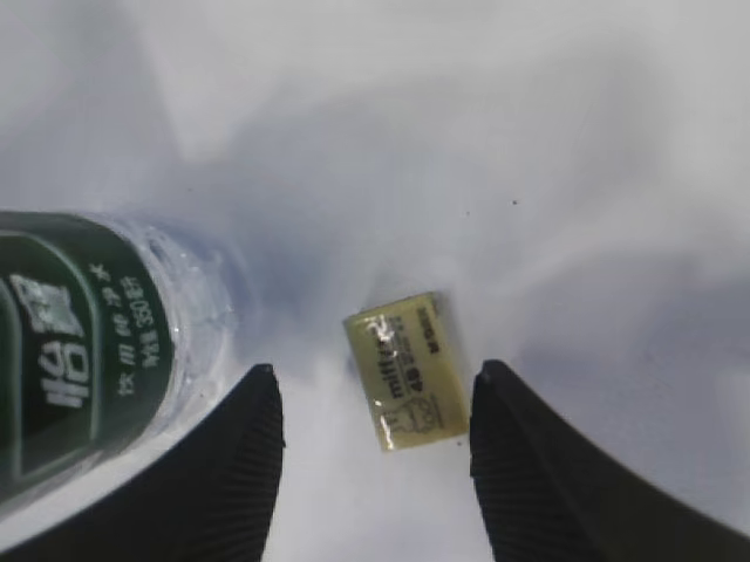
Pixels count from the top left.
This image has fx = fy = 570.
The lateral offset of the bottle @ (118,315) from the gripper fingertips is 49 mm left.
